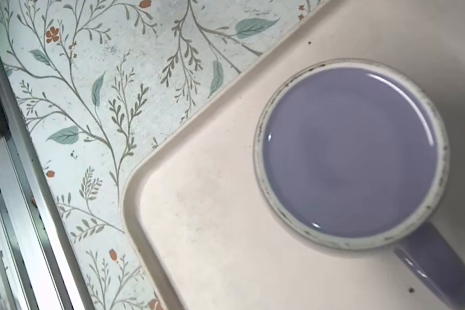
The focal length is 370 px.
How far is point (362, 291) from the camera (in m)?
0.21
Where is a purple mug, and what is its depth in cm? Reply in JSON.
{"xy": [350, 150], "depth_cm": 13.8}
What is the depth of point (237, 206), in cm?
24.4
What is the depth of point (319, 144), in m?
0.14
